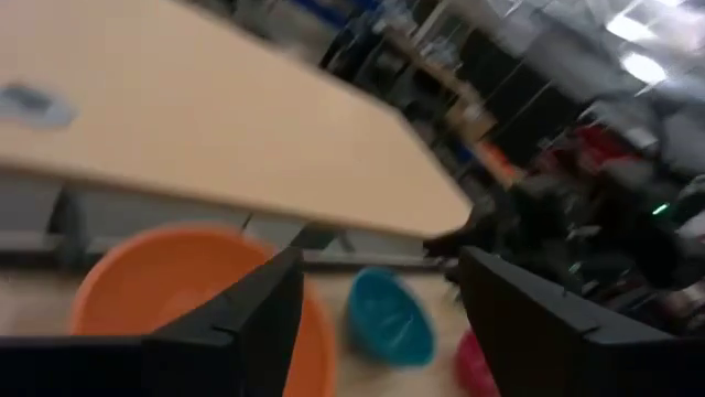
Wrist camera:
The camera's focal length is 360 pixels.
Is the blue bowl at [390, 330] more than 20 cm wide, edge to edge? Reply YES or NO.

NO.

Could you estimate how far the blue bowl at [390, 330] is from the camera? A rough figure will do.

That's 54 cm.

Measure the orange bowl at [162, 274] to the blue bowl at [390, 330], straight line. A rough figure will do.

About 34 cm.

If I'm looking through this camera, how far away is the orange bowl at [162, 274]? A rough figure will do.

Close to 34 cm.

